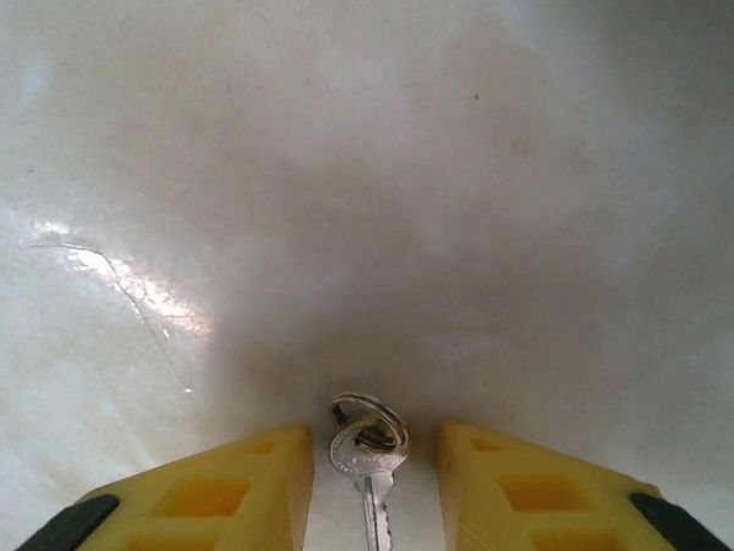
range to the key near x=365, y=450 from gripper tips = 0.1in
